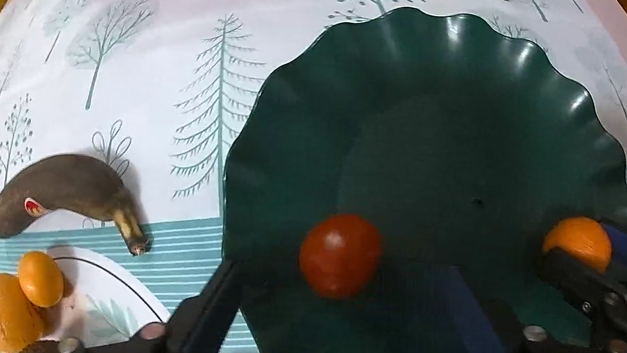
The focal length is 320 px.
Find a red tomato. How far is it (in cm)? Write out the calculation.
Location: (340, 252)
Edges: (310, 285), (371, 224)
Apparent size = √((371 − 310)² + (285 − 224)²) = 86 px
True size ≈ 3.5 cm
Distance = focal length × true size ÷ apparent size = 320 × 3.5 ÷ 86 = 13.0 cm
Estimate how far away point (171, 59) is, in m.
0.19
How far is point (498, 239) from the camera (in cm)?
15.2
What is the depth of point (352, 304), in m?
0.14
